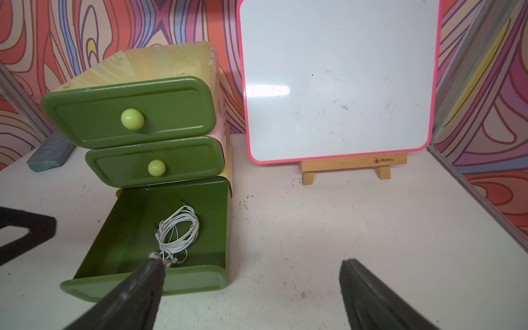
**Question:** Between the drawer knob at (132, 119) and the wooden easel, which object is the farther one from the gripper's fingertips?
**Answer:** wooden easel

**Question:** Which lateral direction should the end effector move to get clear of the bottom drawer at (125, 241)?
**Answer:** right

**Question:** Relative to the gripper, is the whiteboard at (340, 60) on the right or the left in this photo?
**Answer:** right

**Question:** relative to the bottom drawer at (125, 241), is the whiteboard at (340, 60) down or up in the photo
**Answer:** up

